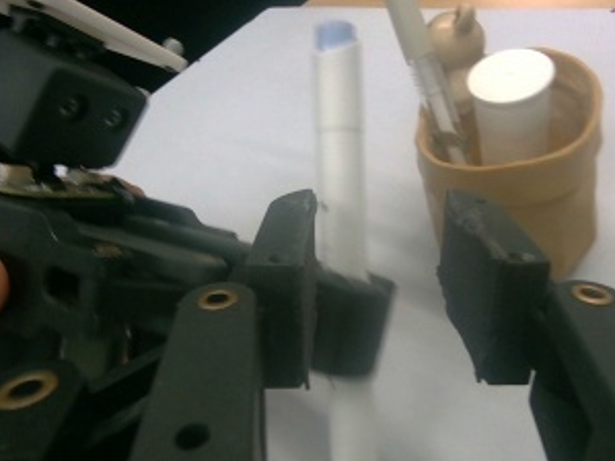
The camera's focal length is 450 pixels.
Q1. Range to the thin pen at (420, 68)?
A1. around 0.167 m

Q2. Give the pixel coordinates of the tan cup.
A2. (531, 180)

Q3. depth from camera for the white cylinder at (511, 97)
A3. around 0.133 m

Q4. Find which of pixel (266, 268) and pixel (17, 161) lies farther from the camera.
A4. pixel (17, 161)

